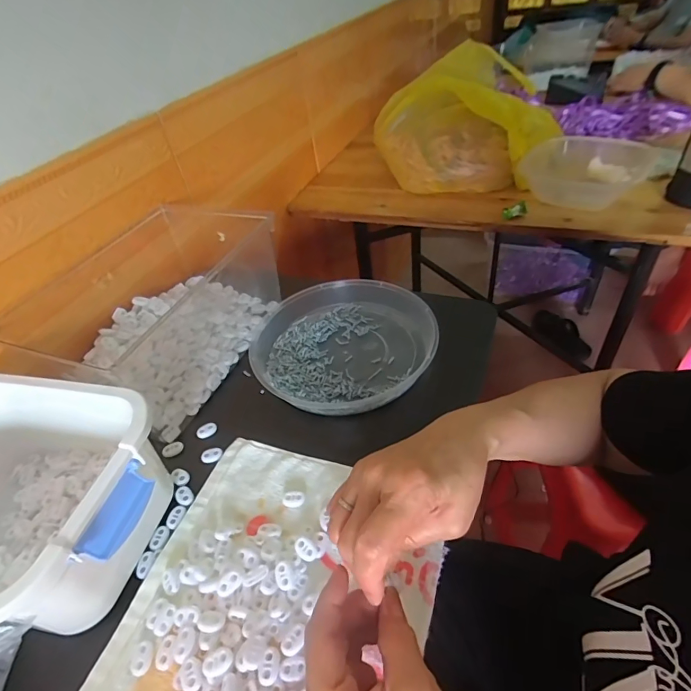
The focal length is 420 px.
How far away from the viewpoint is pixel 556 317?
1606 millimetres

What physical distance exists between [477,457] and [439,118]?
818mm

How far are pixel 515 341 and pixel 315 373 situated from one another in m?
1.36

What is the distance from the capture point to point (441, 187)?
0.90 m

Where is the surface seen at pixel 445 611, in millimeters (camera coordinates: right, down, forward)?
(123, 328, 519)

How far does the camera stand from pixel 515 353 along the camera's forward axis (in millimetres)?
1705

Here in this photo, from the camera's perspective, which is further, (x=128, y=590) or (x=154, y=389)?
(x=154, y=389)

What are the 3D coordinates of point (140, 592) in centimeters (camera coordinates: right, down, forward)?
(-17.8, 21.3, 36.4)

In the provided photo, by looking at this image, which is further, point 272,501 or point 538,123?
point 538,123

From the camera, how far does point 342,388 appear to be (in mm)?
512

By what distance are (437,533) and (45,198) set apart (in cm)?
55.2

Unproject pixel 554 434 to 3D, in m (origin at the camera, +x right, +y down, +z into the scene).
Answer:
(0.173, 0.074, 0.349)

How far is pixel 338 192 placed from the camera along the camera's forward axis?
3.275ft

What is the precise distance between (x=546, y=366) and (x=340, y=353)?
1.44m

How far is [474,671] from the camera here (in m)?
0.47

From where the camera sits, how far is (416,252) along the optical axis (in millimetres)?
1698

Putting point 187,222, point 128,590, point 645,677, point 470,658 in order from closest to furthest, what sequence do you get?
point 645,677, point 128,590, point 470,658, point 187,222

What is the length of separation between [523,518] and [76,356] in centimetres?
111.4

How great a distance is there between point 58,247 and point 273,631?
49.2cm

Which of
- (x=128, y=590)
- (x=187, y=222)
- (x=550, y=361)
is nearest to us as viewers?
(x=128, y=590)

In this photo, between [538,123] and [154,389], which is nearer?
[154,389]

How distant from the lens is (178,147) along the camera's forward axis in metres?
0.68

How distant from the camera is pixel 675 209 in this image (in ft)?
2.48
